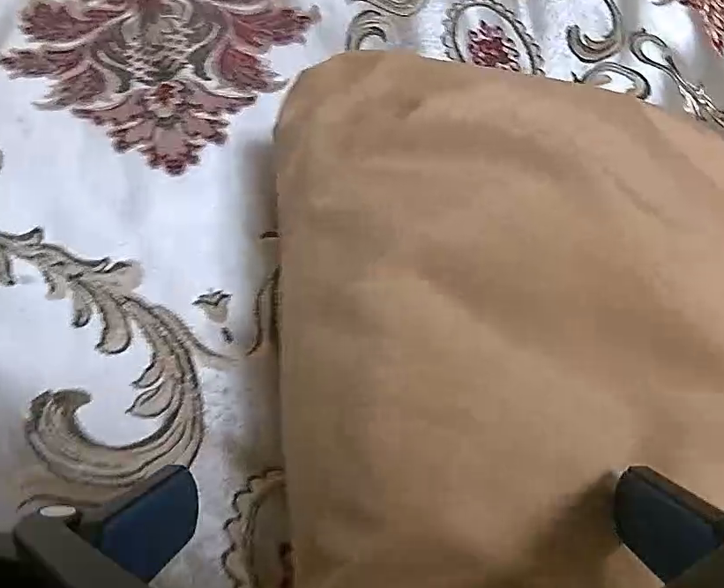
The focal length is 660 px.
<question>Does the surface at [720, 107] fall at a range of less than 500 millimetres from the camera? (yes/no)</question>
<answer>Yes.</answer>
<question>Does the surface at [369, 442] fall at a range of less than 86 millimetres from the camera? (yes/no)</question>
<answer>No.</answer>
<question>Does the surface at [436, 327] fall at a range of less than 400 millimetres from the camera? (yes/no)</question>
<answer>Yes.</answer>
<question>Does the surface at [640, 554] fall at a range of less than 55 millimetres from the camera? (yes/no)</question>
<answer>No.</answer>
<question>Does the surface at [353, 9] fall at a range of less than 800 millimetres from the camera? (yes/no)</question>
<answer>Yes.</answer>
